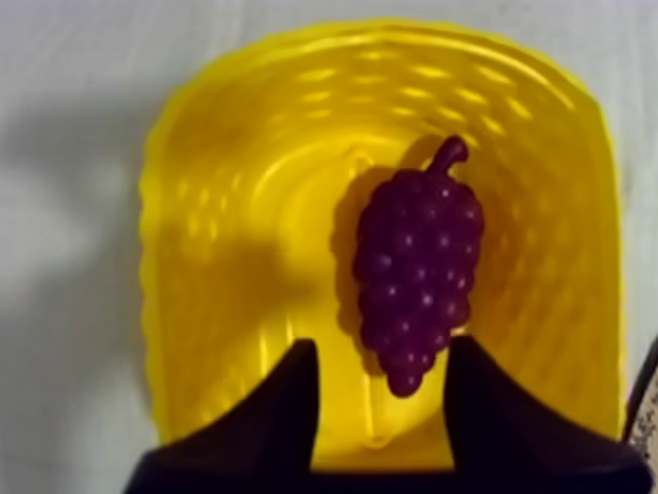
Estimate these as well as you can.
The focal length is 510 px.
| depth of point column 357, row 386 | 28.9 cm |
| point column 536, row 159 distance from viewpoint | 23.2 cm |
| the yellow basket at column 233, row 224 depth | 26.8 cm |
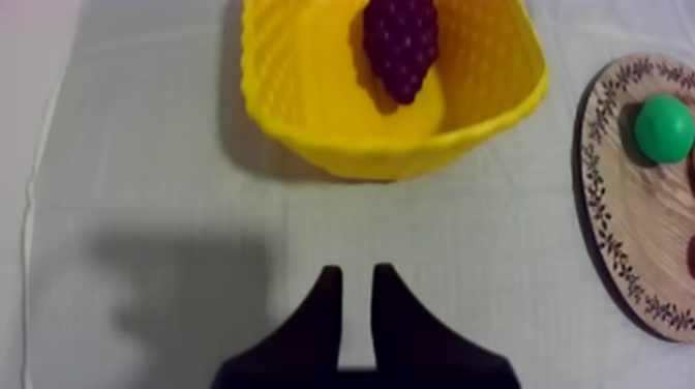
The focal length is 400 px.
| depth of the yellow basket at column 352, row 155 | 22.4 cm |
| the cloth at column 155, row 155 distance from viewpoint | 33.1 cm |
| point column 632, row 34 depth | 36.3 cm |
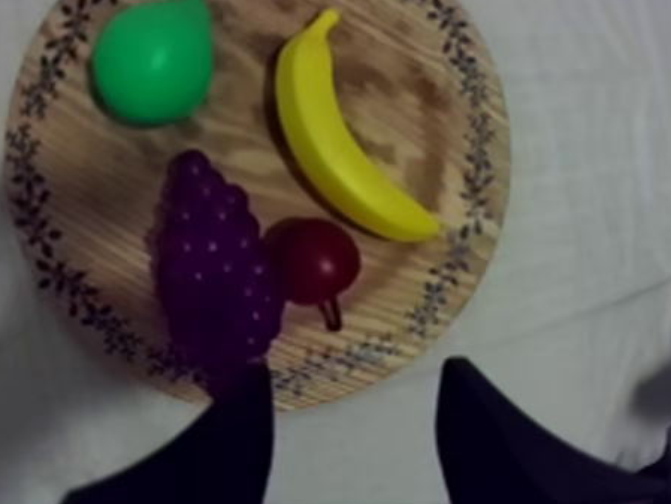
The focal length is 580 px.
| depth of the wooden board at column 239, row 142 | 34.6 cm |
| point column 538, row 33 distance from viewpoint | 40.0 cm |
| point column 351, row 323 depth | 36.0 cm |
